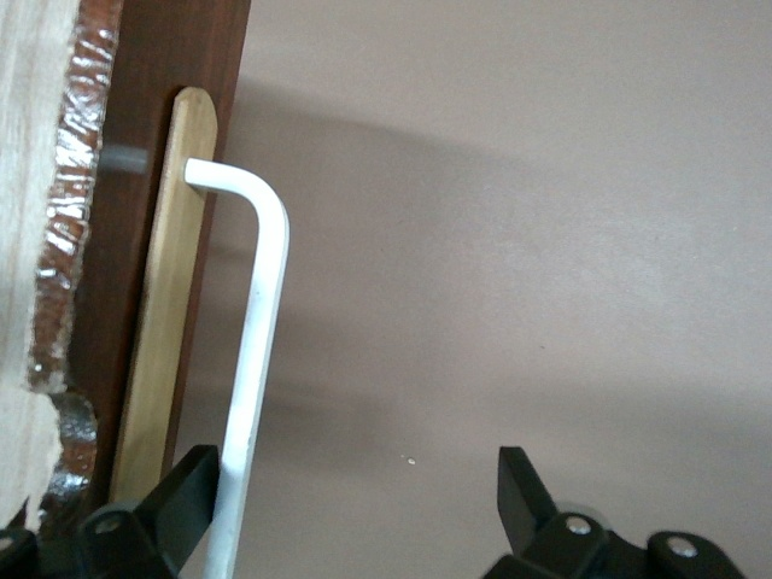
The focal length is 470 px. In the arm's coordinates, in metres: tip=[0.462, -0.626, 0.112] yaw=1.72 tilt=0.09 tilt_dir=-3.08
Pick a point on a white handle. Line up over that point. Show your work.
White handle: at (202, 174)
Spot straight below the gripper: (372, 396)
Gap right in the picture ≈ -0.046 m
Gap up in the picture ≈ 0.099 m
Picture right, in the arm's axes = (cos(yaw), sin(yaw)) = (cos(1.72), sin(1.72)) = (-0.149, 0.989)
Picture up, in the arm's axes = (-sin(yaw), cos(yaw)) = (-0.989, -0.149)
Move = gap right × picture right + gap up × picture up = -0.046 × (-0.149, 0.989) + 0.099 × (-0.989, -0.149) = (-0.091, -0.060) m
New position = tip + move = (0.462, -0.626) + (-0.091, -0.060) = (0.371, -0.686) m
Length of the move = √((-0.091)² + (-0.060)²) = 0.109 m
Lined up to begin with (within 0.02 m)? 0.109 ≥ 0.02, so no
